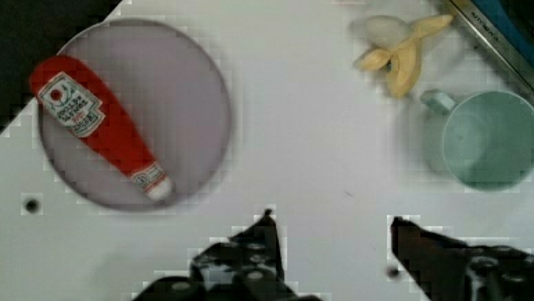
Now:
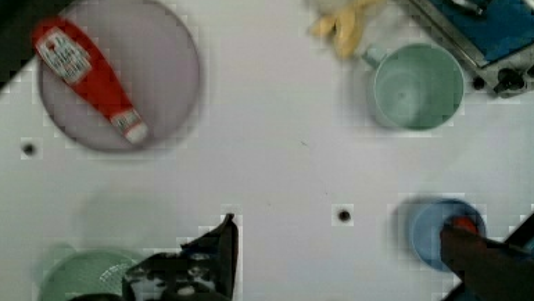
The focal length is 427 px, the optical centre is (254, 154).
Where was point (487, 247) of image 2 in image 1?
on the gripper
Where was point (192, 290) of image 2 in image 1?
on the gripper
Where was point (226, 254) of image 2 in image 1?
on the gripper
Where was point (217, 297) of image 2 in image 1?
on the gripper
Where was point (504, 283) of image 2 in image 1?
on the gripper
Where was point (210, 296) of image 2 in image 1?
on the gripper
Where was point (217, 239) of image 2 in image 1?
on the gripper
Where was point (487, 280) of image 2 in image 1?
on the gripper
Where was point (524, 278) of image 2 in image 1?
on the gripper
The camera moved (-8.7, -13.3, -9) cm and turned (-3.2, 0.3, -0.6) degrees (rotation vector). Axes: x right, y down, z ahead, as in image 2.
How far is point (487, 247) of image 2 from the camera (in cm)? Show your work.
In image 1: it moves with the camera, so can't triangulate
Depth ≈ 14.2 cm
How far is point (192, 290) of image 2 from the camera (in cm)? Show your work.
In image 1: it moves with the camera, so can't triangulate
Depth ≈ 10.1 cm
